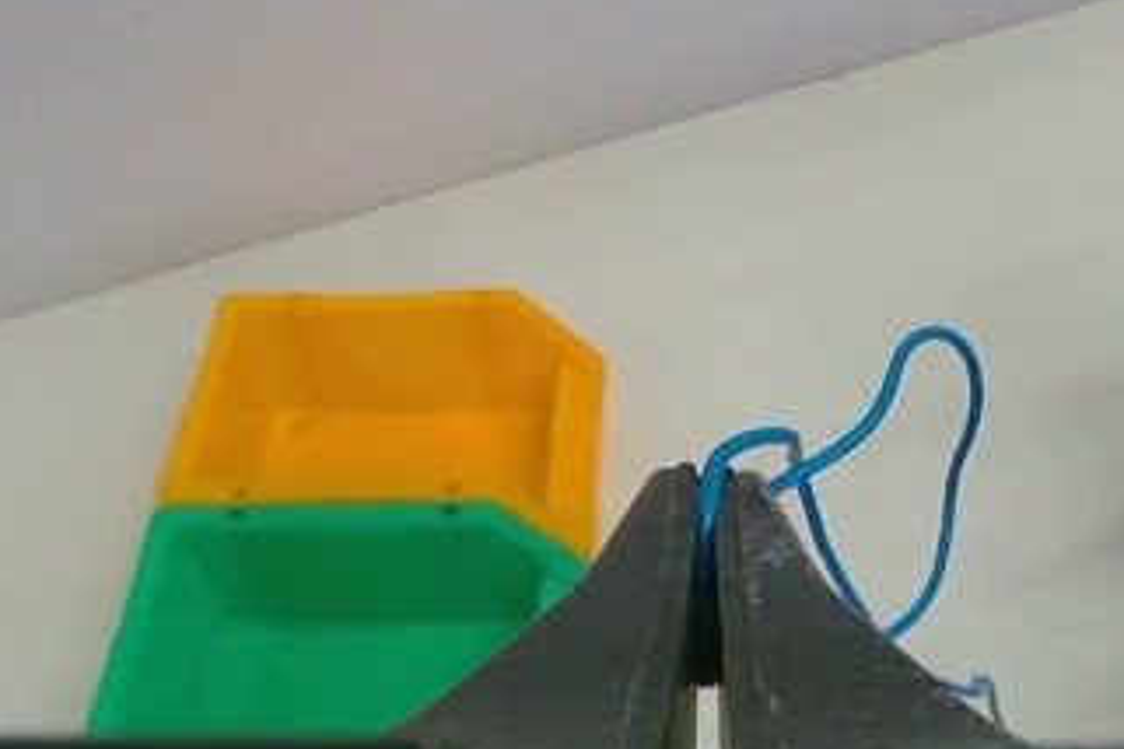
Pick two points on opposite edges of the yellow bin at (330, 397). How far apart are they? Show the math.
Actual span ≈ 18.1 cm
Opposite edges: (199, 382), (599, 429)
Span in pixels = √((599 − 199)² + (429 − 382)²) = 403 px
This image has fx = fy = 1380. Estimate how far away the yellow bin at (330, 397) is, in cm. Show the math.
Distance from the camera = focal length × actual span / span in pixels = 1380 × 18.1 / 403 = 62.0 cm
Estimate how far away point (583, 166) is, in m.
0.818
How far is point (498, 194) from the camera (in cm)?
80.1
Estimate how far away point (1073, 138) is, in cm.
83.6
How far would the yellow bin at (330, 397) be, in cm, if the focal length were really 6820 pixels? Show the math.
Distance from the camera = focal length × actual span / span in pixels = 6820 × 18.1 / 403 = 306.3 cm
